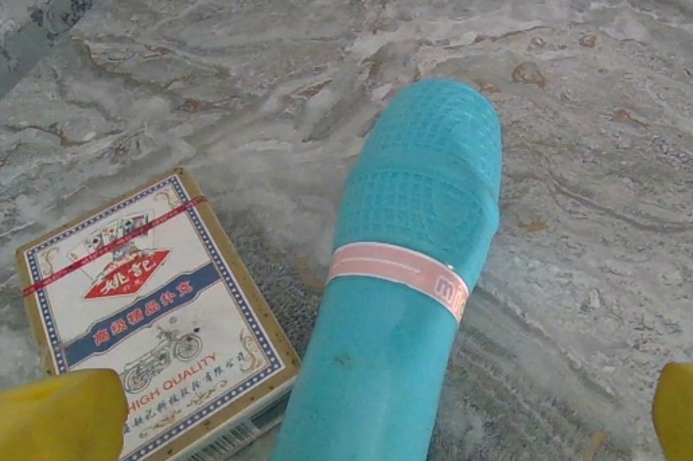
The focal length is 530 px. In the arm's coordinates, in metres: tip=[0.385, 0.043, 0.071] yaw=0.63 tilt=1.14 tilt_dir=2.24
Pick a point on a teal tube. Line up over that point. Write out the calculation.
Teal tube: at (398, 305)
Where the gripper would land: (393, 433)
Gap right in the image ≈ 0.001 m
Gap up in the image ≈ 0.027 m
Image right, in the arm's axes = (cos(yaw), sin(yaw)) = (cos(0.63), sin(0.63)) = (0.808, 0.589)
Image up, in the arm's axes = (-sin(yaw), cos(yaw)) = (-0.589, 0.808)
Move = gap right × image right + gap up × image up = 0.001 × (0.808, 0.589) + 0.027 × (-0.589, 0.808) = (-0.015, 0.022) m
Goal = tip + move = (0.385, 0.043) + (-0.015, 0.022) = (0.370, 0.065) m
Length of the move = √((-0.015)² + 0.022²) = 0.027 m
Lined up to begin with (within 0.02 m)? 0.027 ≥ 0.02, so no
